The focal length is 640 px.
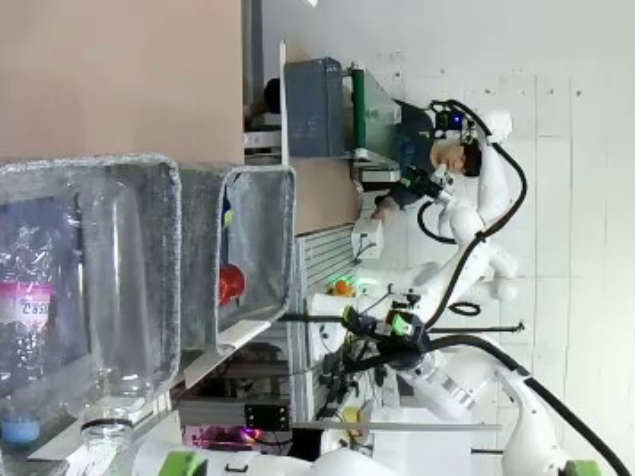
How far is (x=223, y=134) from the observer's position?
3.636ft

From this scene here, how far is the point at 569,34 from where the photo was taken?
381.8 cm

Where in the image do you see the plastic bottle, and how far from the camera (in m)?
(32,305), 0.555 m

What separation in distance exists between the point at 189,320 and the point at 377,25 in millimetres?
3584

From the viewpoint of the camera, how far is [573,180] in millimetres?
3877

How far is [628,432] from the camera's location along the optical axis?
12.692 feet

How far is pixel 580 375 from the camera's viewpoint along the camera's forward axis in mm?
3927

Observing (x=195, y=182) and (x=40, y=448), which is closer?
(x=40, y=448)

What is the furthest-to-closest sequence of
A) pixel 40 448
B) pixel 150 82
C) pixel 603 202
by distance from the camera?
pixel 603 202 > pixel 150 82 > pixel 40 448

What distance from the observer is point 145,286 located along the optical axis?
2.379ft

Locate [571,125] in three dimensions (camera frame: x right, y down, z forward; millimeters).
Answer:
(1595, -753, 3852)

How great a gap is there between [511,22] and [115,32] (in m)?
3.669

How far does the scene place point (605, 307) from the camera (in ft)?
12.709

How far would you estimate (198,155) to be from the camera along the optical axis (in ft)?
3.226

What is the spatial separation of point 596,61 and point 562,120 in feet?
1.519

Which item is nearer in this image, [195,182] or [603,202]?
[195,182]

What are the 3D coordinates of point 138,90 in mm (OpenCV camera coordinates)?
(-230, -195, 799)

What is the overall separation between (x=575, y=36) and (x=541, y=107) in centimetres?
54.0
